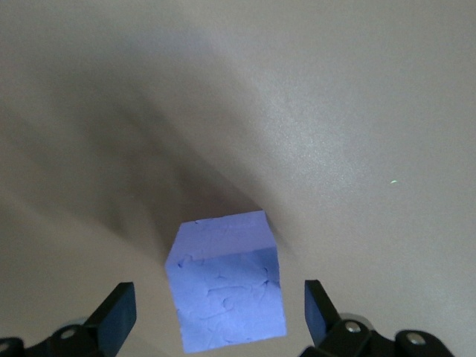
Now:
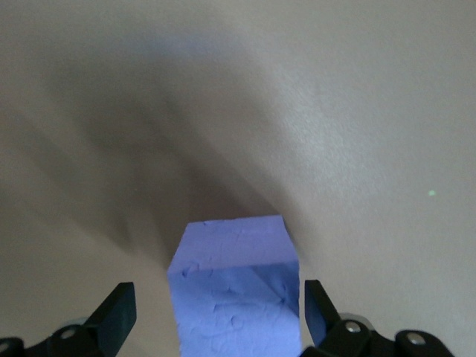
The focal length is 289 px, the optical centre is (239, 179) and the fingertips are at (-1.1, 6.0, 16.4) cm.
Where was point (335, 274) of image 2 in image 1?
[316, 260]
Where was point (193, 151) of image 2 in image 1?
[181, 155]
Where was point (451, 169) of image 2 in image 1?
[409, 159]
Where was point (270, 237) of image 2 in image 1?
[253, 229]
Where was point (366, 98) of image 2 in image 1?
[329, 103]
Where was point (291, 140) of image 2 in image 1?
[267, 144]
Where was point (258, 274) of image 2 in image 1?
[243, 260]
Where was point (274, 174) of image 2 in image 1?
[254, 174]
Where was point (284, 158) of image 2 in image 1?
[262, 159]
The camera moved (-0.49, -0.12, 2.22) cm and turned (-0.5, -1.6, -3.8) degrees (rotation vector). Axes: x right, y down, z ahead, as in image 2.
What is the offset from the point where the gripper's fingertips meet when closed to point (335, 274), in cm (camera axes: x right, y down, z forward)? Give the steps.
Same point in image 1: (316, 260)
Lens distortion: small
Without the rotation = (316, 260) rotated by (0.5, 1.6, 3.8) degrees = (319, 263)
Parallax in x = 319 - 335 = -16 px
Pixels from centre = 319 - 239 = 80 px
Depth = (focal length * move right - pixels from centre * move ahead) / parallax = (289 * (-0.49) - 80 * 2.22) / (-16) = (-141.61 - 177.6) / (-16) = -319.21 / (-16) = 20.0 cm
Right of the camera = (x - centre x) * depth / focal length = (335 - 239) * 20.0 / 289 = 6.6 cm
Down from the camera = (y - centre y) * depth / focal length = (274 - 179) * 20.0 / 289 = 6.6 cm
Offset = (right, down, depth) - fingertips = (6.6, 6.6, 20.0) - (-1.1, 6.0, 16.4) = (7.7, 0.6, 3.6) cm
Is that point where the fingertips would close? no
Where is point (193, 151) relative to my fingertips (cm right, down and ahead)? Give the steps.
Same point in image 1: (181, 155)
Lens distortion: small
Without the rotation = (181, 155) rotated by (0.5, 1.6, 3.8) degrees = (191, 149)
Parallax in x = 191 - 193 = -2 px, too small to triangulate
Estimated depth ~ 17.4 cm
Right of the camera = (x - centre x) * depth / focal length = (193 - 239) * 17.4 / 289 = -2.8 cm
Down from the camera = (y - centre y) * depth / focal length = (151 - 179) * 17.4 / 289 = -1.7 cm
Offset = (right, down, depth) - fingertips = (-2.8, -1.7, 17.4) - (-1.1, 6.0, 16.4) = (-1.7, -7.7, 1.0) cm
Is that point where the fingertips would close? no
